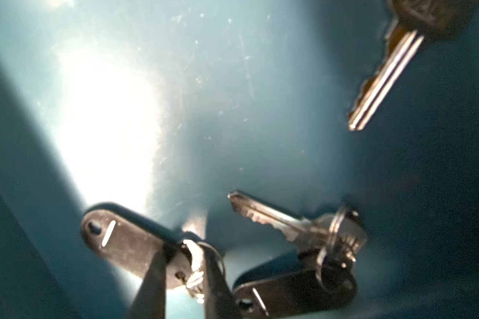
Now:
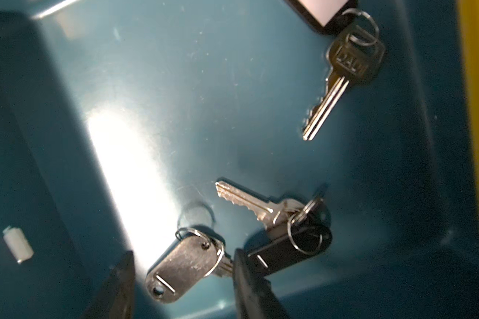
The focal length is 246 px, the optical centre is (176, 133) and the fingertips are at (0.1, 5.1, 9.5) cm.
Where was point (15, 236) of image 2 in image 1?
out of view
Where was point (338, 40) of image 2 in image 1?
out of view
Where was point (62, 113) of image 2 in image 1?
[14, 118]
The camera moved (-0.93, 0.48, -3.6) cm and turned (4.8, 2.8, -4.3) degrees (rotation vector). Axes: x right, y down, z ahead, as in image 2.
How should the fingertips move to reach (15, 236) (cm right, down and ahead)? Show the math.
Same point in image 1: out of view, so can't triangulate
Estimated depth ≈ 10.9 cm
Right of the camera ≈ -7.1 cm
Down from the camera ≈ 4.3 cm
From the fingertips = (right, down, depth) - fingertips = (-7.1, 4.3, 10.9) - (0.1, 5.1, 9.5) = (-7.2, -0.8, 1.4) cm
Between the fingers? no
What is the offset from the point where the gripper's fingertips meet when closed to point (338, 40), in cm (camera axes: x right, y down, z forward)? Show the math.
Same point in image 1: out of view, so can't triangulate
Estimated depth ≈ 11.1 cm
Right of the camera ≈ 7.3 cm
Down from the camera ≈ -3.9 cm
From the fingertips = (right, down, depth) - fingertips = (7.3, -3.9, 11.1) - (0.1, 5.1, 9.5) = (7.2, -9.0, 1.6) cm
Between the fingers? no
